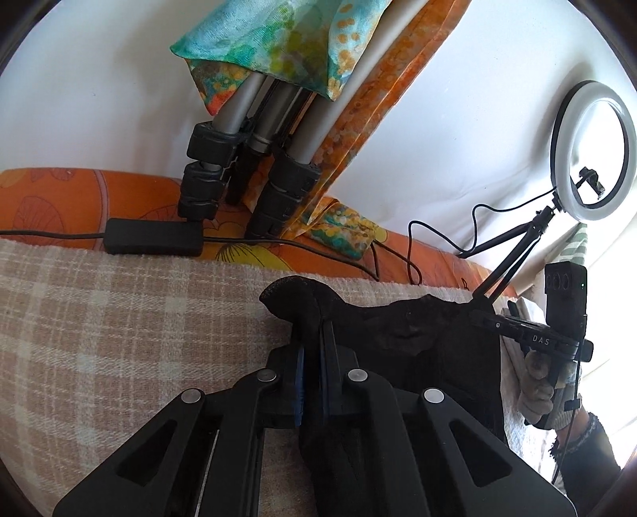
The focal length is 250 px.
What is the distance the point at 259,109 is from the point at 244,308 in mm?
112

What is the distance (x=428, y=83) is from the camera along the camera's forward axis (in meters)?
0.142

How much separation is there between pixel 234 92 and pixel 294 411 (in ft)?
0.431

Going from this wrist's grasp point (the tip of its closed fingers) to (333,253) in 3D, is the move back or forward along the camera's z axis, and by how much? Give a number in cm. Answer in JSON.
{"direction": "forward", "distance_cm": 7.6}

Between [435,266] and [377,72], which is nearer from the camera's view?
[377,72]

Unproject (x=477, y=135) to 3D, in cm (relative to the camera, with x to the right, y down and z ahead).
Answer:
(17.2, -13.3, 18.8)

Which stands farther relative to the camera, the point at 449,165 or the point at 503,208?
the point at 503,208

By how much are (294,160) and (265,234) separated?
0.058 metres

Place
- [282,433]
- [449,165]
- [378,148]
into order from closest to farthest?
1. [282,433]
2. [378,148]
3. [449,165]

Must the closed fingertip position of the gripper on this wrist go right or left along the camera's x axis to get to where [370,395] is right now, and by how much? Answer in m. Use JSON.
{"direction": "right", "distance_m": 0.018}

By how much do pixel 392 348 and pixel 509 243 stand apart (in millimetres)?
482

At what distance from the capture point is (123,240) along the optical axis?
0.115m

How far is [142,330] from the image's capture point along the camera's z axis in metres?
0.100

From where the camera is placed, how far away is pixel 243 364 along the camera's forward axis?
120 millimetres

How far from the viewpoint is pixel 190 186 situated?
0.406 feet

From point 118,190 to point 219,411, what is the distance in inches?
6.99

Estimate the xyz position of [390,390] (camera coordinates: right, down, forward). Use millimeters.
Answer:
(25, 42, 69)

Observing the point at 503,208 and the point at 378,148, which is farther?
the point at 503,208

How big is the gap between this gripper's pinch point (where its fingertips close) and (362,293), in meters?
0.079

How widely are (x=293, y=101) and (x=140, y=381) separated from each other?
0.159 meters

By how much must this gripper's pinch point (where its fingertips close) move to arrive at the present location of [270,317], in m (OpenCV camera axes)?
(-0.027, -0.001, 0.015)

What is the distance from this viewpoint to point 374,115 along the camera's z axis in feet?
0.403

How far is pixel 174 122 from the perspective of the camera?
0.137 meters

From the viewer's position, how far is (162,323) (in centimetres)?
10.9

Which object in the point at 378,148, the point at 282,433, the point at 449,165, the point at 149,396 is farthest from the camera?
the point at 449,165

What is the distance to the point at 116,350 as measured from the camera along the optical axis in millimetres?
86

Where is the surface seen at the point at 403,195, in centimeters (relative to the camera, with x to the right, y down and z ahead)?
(9.9, -7.4, 25.1)
